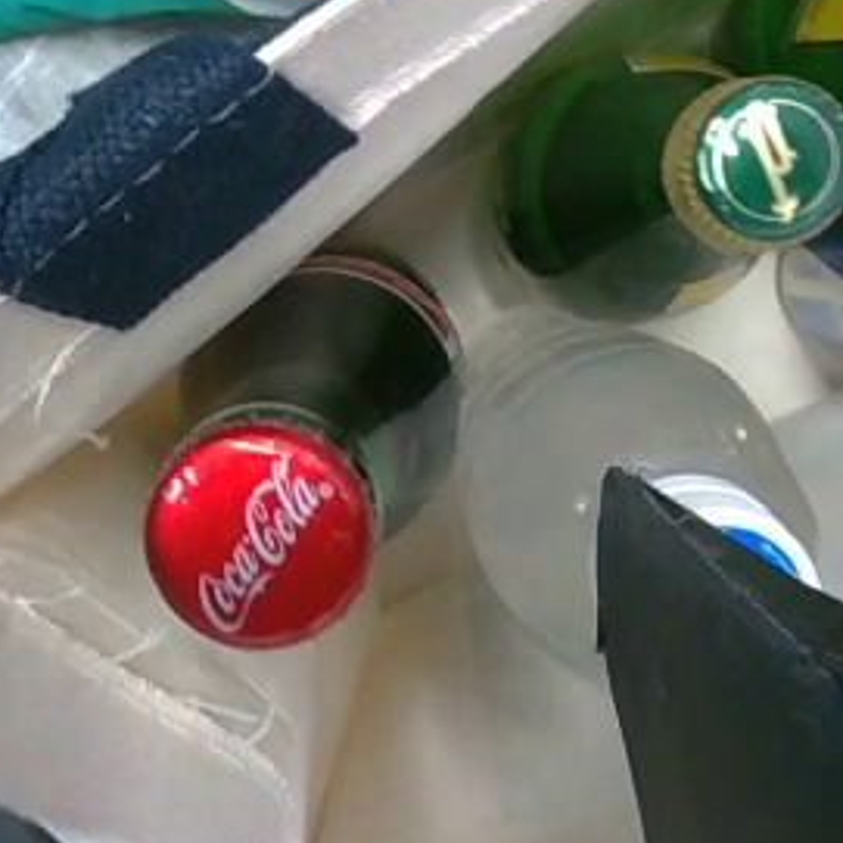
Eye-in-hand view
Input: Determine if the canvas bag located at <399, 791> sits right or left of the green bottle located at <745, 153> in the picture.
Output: left
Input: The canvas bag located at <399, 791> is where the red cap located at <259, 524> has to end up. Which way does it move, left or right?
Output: right
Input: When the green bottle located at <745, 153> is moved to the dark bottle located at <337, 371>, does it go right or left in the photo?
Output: left
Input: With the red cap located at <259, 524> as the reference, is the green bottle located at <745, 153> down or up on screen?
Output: up
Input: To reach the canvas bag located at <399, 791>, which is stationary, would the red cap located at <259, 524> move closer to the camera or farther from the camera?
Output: farther
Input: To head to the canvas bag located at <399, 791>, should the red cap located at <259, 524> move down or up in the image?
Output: down
